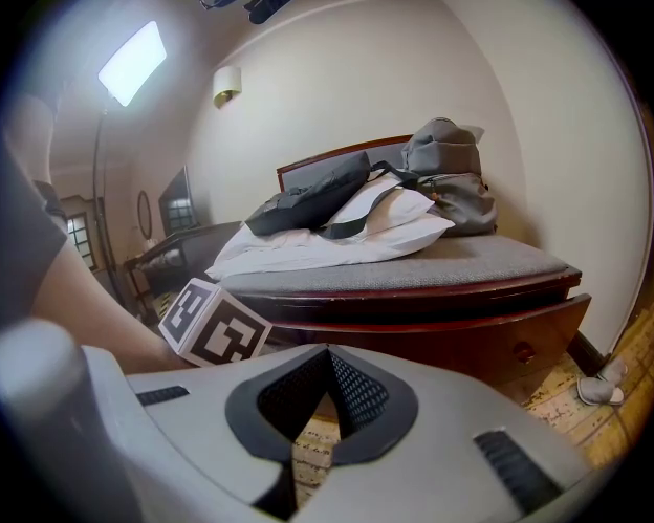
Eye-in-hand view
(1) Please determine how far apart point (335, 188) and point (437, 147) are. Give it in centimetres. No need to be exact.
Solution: ~30 centimetres
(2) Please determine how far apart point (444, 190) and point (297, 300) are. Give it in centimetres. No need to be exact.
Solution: ~48 centimetres
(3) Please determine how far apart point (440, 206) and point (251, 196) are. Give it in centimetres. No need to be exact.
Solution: ~99 centimetres
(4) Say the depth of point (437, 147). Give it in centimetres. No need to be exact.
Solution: Roughly 32 centimetres from the viewpoint.
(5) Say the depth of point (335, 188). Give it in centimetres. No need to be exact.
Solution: 41 centimetres.
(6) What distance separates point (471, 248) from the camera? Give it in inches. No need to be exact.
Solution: 11 inches or so.
